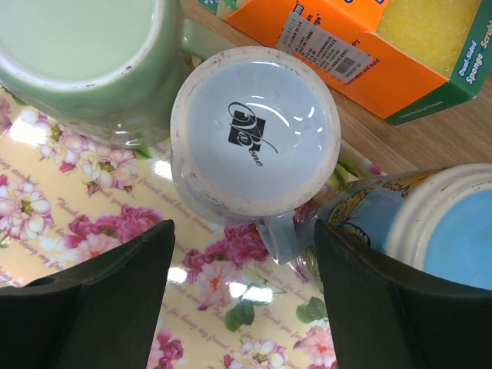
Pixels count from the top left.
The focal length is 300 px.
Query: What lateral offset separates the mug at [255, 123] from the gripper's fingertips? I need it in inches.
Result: 0.2in right
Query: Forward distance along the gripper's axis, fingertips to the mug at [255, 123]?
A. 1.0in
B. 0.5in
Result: B
